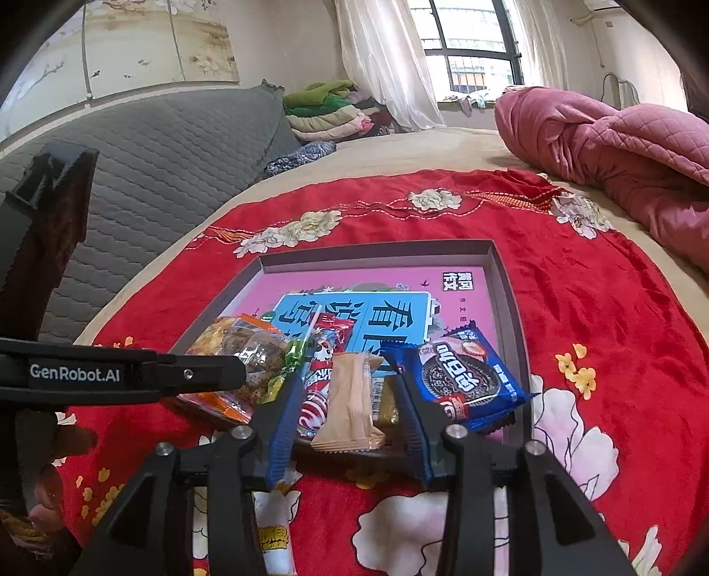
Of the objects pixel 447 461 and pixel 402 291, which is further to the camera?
pixel 402 291

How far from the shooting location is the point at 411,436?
0.083m

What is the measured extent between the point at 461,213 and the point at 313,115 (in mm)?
1656

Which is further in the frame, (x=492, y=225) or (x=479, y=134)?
(x=479, y=134)

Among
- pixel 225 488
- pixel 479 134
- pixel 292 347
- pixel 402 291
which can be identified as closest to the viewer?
pixel 225 488

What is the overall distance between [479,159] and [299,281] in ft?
2.335

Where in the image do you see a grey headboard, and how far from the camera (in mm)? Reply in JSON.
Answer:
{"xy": [155, 160], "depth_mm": 604}

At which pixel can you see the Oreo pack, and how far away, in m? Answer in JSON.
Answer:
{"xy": [465, 381], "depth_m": 0.123}

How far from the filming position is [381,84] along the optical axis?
1.837 metres

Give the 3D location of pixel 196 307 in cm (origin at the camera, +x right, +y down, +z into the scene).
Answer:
(-21.1, -0.3, 32.8)

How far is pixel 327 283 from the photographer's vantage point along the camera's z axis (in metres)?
0.309

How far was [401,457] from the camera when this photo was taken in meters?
0.115

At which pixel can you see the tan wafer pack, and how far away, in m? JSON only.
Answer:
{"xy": [350, 399], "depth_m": 0.137}

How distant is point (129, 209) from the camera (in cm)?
53.4

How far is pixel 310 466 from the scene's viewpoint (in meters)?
0.151

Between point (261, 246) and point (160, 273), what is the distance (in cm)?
25.4

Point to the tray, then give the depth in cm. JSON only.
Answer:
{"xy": [505, 284], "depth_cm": 20.1}

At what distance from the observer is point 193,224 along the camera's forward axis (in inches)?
30.20

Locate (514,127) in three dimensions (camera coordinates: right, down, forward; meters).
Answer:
(0.434, -0.486, 0.507)

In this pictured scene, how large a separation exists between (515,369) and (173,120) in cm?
117.3

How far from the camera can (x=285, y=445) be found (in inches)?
3.11
